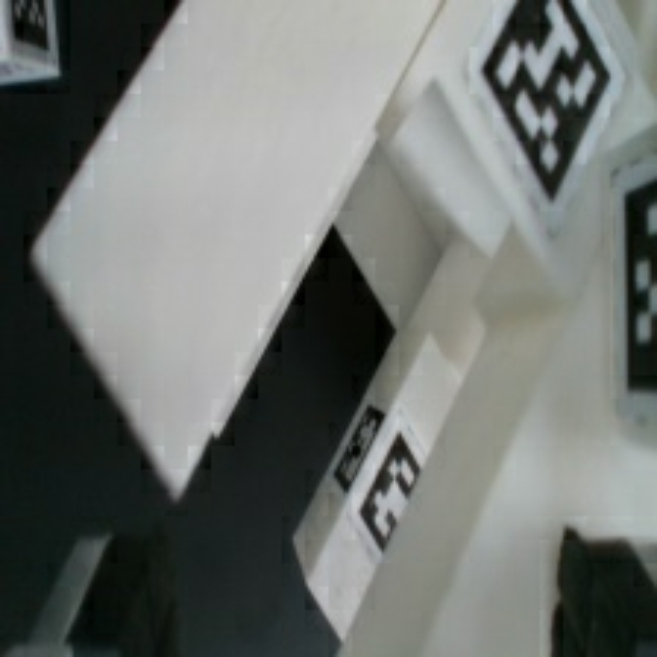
**Is the point at (321, 312) at less than 50 cm from the camera? Answer yes or no.**
Yes

**Depth reading at the point at (48, 376), in cm? Digits only.**
20.4

**Length of the straight line joining the point at (321, 312) and the point at (291, 318), in cm? Digits only.**
1.3

**Depth check: is the point at (19, 617) in front of the point at (89, 51) from the camera's point of view? Answer yes or no.**
No

**So how far away from us is the point at (318, 365) in this picture, in cm? Digits only.**
20.5

